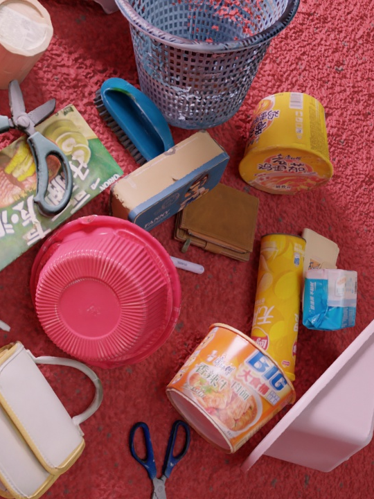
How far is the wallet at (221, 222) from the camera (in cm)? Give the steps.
Edge pixels: (176, 215), (256, 227)
True span across the line of sight ≈ 11.9 cm
Span in the image = √((256 - 176)² + (227 - 215)²) = 81 px
Focal length ≈ 640 px
Distance = focal length · true span / span in the image = 640 · 11.9 / 81 = 94.0 cm
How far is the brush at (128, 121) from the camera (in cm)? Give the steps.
Edge pixels: (104, 81), (161, 153)
True span across the line of sight ≈ 12.7 cm
Span in the image = √((161 - 104)² + (153 - 81)²) = 92 px
Distance = focal length · true span / span in the image = 640 · 12.7 / 92 = 88.3 cm
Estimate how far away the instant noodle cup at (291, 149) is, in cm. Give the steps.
Edge pixels: (286, 91), (286, 194)
True span across the line of sight ≈ 15.6 cm
Span in the image = 194 - 91 = 103 px
Distance = focal length · true span / span in the image = 640 · 15.6 / 103 = 96.9 cm
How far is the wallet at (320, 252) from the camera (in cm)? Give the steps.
Edge pixels: (306, 227), (306, 272)
True span across the line of sight ≈ 7.1 cm
Span in the image = 272 - 227 = 45 px
Distance = focal length · true span / span in the image = 640 · 7.1 / 45 = 101.0 cm
